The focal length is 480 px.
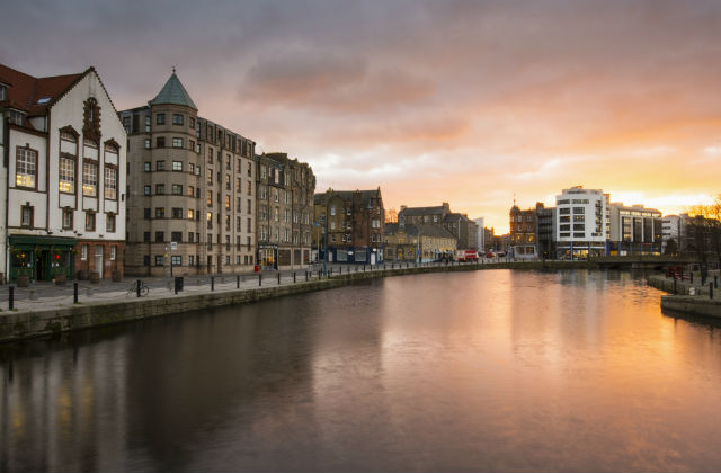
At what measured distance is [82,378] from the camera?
16.6 metres

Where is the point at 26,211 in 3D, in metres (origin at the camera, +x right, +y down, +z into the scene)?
(-26.48, -2.01, 38.44)

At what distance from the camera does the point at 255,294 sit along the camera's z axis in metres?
40.5

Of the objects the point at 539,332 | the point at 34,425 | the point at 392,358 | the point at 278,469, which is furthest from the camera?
the point at 539,332

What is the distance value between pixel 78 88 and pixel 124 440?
41.7m

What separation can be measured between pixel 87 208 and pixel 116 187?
170 inches

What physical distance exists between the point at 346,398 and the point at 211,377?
17.3 feet

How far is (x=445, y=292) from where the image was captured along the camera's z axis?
179 feet

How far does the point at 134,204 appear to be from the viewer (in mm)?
56938

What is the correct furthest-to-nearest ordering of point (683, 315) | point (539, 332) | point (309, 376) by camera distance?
point (683, 315) > point (539, 332) > point (309, 376)

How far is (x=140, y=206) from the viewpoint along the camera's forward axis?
186 ft

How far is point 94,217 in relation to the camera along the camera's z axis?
44.9 metres

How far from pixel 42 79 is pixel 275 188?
37.9 meters

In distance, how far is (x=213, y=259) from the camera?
62.4m

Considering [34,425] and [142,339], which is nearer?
[34,425]

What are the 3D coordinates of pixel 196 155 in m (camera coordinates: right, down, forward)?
(-20.09, -9.87, 59.41)

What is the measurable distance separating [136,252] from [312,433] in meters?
50.6

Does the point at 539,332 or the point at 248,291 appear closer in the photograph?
the point at 539,332

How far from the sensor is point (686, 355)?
21891 mm

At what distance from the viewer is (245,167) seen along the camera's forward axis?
233 feet

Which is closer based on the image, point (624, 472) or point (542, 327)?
point (624, 472)

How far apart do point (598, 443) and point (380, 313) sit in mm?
24113

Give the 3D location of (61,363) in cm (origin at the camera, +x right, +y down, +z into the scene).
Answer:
(-1143, 484, 1853)
